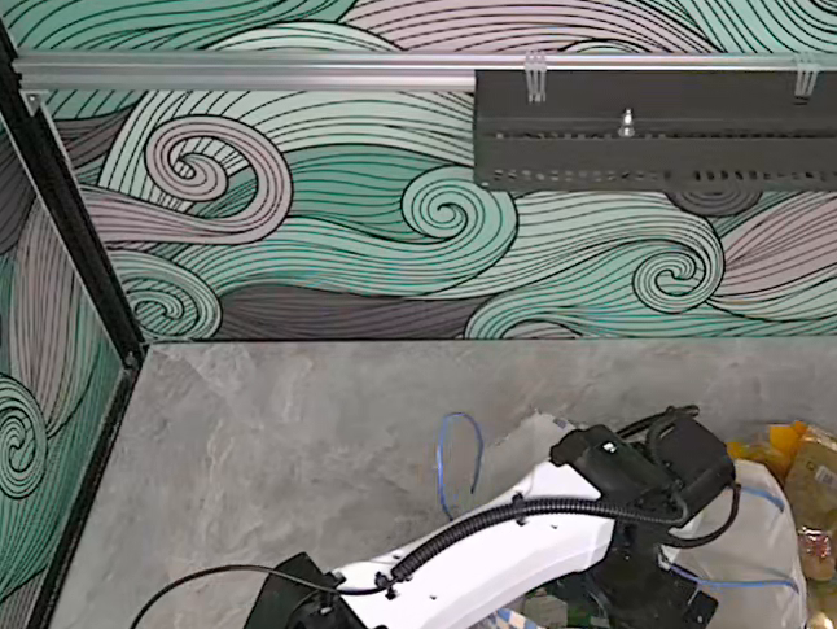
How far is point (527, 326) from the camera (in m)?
1.267
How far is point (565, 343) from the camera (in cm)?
127.3
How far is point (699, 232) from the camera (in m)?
1.181
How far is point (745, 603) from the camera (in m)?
0.852
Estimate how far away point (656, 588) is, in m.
0.750
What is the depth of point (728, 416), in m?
1.183
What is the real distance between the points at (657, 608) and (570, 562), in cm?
18.5
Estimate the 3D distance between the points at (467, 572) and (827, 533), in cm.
52.1
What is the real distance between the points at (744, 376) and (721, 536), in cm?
52.9
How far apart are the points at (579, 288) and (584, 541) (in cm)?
67.4
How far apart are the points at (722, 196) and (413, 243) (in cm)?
38.4
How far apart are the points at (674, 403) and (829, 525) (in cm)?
29.8
